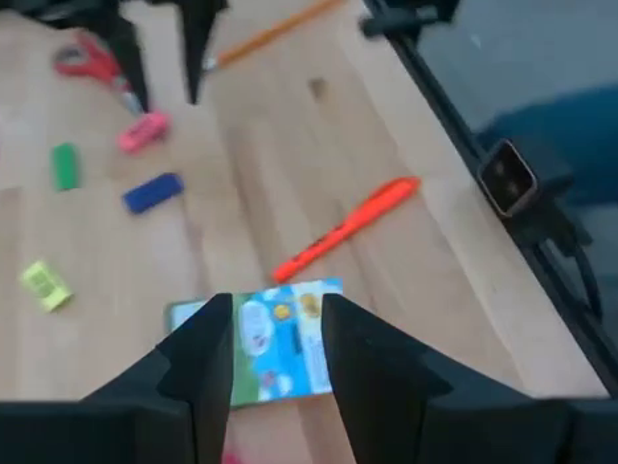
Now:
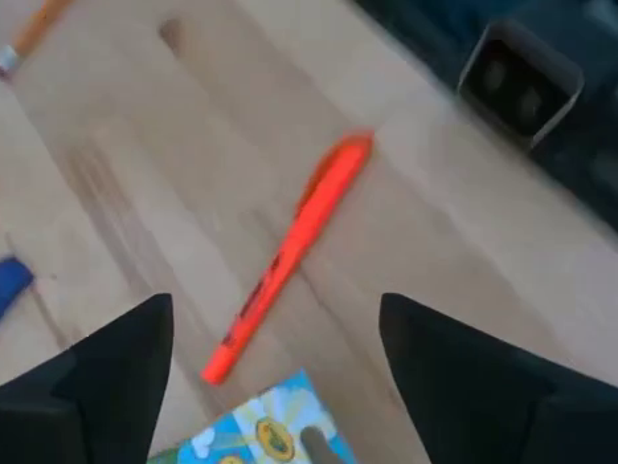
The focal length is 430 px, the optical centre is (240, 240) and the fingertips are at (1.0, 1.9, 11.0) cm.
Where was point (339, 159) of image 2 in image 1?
[394, 187]
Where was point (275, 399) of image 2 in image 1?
[318, 286]
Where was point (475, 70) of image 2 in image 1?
[489, 165]
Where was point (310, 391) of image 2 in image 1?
[339, 288]
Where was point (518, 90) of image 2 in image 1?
[506, 181]
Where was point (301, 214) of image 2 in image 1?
[361, 209]
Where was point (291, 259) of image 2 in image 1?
[347, 230]
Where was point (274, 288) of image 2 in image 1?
[332, 241]
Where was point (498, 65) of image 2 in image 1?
[501, 163]
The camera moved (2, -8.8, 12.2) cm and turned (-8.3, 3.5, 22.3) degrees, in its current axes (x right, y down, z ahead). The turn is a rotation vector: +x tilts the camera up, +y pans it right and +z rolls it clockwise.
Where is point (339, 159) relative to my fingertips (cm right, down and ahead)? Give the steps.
Same point in image 1: (394, 187)
Lens distortion: small
Corrected for the turn = (394, 187) rotated by (8.3, -3.5, -22.3) degrees = (327, 74)
Disparity in y = 74 - 159 = -85 px
Pixels from centre = 74 - 240 = -166 px
Depth = (focal length * move down - pixels from centre * move ahead) / disparity = (430 * (-8.8) - (-166) * 12.2) / (-85) = (-3784 - (-2025.2)) / (-85) = -1758.8 / (-85) = 20.7 cm
Right of the camera = (x - centre x) * depth / focal length = (339 - 240) * 20.7 / 430 = 4.8 cm
Down from the camera = (y - centre y) * depth / focal length = (159 - 240) * 20.7 / 430 = -3.9 cm
From the fingertips = (right, down, depth) - fingertips = (4.8, -3.9, 20.7) - (1.0, 1.9, 11.0) = (3.8, -5.8, 9.7) cm
Between the fingers? no
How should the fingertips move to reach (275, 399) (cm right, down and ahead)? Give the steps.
Same point in image 1: (318, 286)
Lens distortion: small
Corrected for the turn = (318, 286) rotated by (8.3, -3.5, -22.3) degrees = (291, 197)
Disparity in y = 197 - 399 = -202 px
Pixels from centre = 197 - 240 = -43 px
Depth = (focal length * move down - pixels from centre * move ahead) / disparity = (430 * (-8.8) - (-43) * 12.2) / (-202) = (-3784 - (-524.6)) / (-202) = -3259.4 / (-202) = 16.1 cm
Right of the camera = (x - centre x) * depth / focal length = (275 - 240) * 16.1 / 430 = 1.3 cm
Down from the camera = (y - centre y) * depth / focal length = (399 - 240) * 16.1 / 430 = 6.0 cm
From the fingertips = (right, down, depth) - fingertips = (1.3, 6.0, 16.1) - (1.0, 1.9, 11.0) = (0.3, 4.1, 5.1) cm
Between the fingers? no
